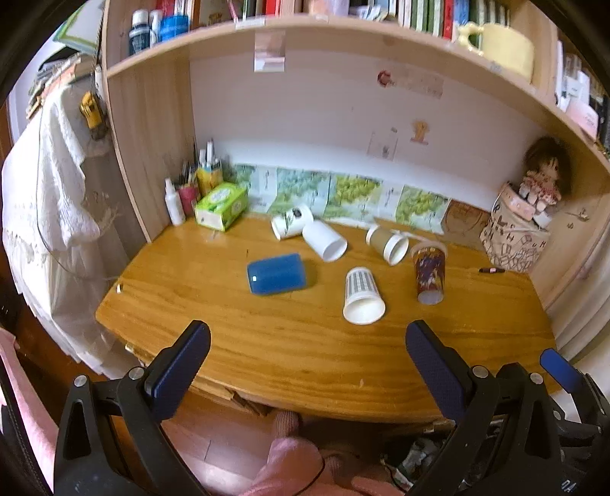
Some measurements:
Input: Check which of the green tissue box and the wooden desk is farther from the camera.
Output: The green tissue box
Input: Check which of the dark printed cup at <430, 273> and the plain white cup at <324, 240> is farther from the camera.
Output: The plain white cup
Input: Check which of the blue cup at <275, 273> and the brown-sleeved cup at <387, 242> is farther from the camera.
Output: The brown-sleeved cup
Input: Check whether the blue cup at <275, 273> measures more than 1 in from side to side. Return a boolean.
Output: True
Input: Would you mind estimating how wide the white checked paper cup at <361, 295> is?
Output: 2.4 in
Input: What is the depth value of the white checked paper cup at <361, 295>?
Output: 14.2 in
